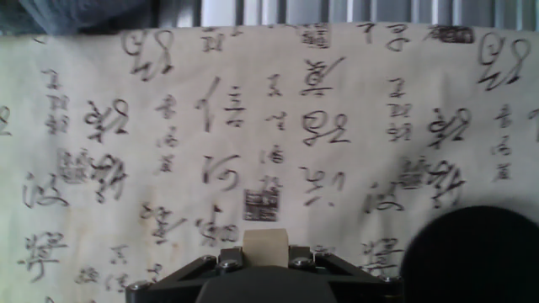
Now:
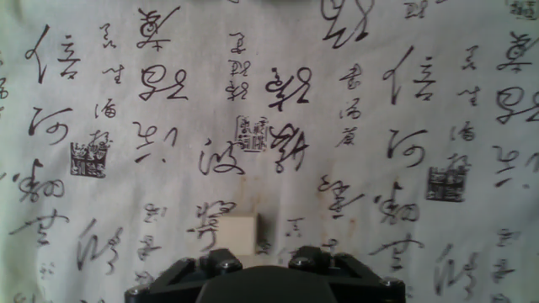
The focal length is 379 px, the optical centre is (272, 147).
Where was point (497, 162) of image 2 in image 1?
[305, 182]
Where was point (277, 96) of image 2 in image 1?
[96, 128]
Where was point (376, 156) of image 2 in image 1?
[194, 182]
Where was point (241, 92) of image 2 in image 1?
[61, 125]
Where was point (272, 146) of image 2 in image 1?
[92, 177]
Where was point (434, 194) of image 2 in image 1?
[251, 215]
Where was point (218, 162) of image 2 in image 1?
[42, 195]
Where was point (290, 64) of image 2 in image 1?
[105, 97]
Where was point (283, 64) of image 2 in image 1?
[98, 97]
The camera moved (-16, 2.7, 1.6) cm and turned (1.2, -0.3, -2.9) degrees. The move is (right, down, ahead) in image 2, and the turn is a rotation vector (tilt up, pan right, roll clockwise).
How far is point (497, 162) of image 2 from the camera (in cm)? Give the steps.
In image 1: (305, 182)
Lens distortion: small
With the camera's turn undone = (305, 182) rotated by (-1.2, 0.3, 2.9) degrees = (305, 192)
Disparity in x = 305 - 497 = -192 px
Pixels from centre = 305 - 272 = 33 px
Depth = (focal length × move right - pixels from centre × move ahead) / disparity = (379 × (-16) - 33 × 1.6) / (-192) = (-6064 - 52.8) / (-192) = -6116.8 / (-192) = 31.9 cm
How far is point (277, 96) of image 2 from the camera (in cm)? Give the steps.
In image 1: (96, 128)
Lens distortion: small
With the camera's turn undone = (96, 128) rotated by (-1.2, 0.3, 2.9) degrees = (100, 127)
Disparity in x = 100 - 277 = -177 px
Pixels from centre = 100 - 272 = -172 px
Depth = (focal length × move right - pixels from centre × move ahead) / disparity = (379 × (-16) - (-172) × 1.6) / (-177) = (-6064 - (-275.2)) / (-177) = -5788.8 / (-177) = 32.7 cm
